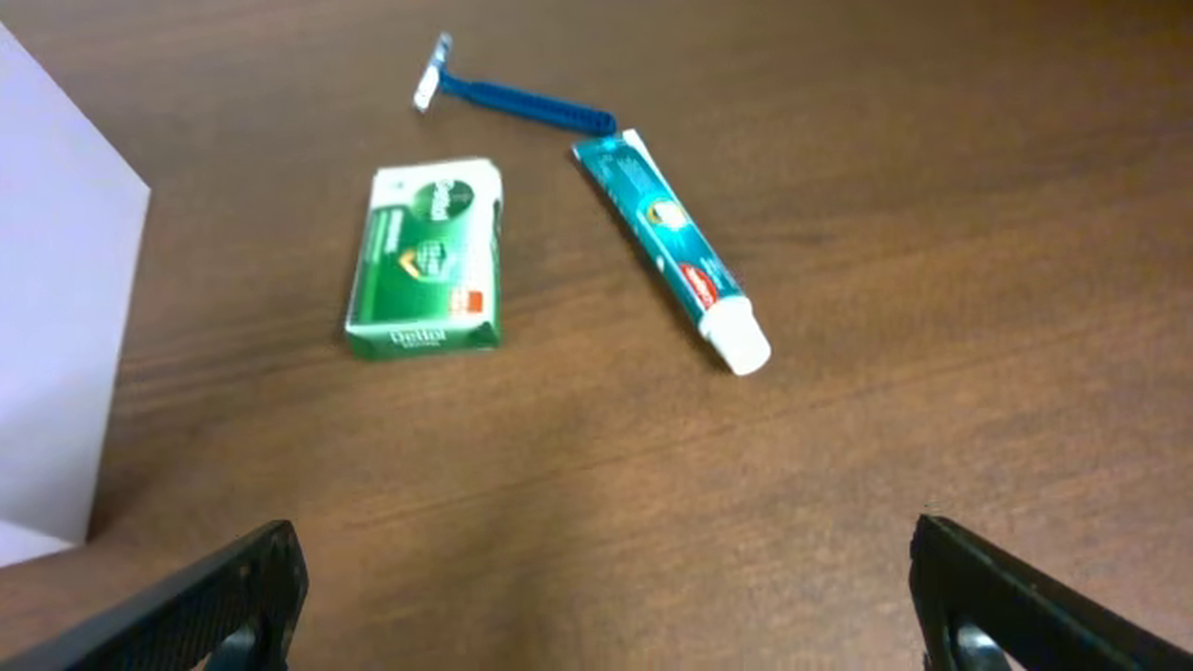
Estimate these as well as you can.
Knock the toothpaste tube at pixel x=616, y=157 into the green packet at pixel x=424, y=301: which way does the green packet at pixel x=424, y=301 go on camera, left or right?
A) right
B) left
B)
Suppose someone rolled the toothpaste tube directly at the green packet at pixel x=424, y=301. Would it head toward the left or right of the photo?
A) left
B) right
A)
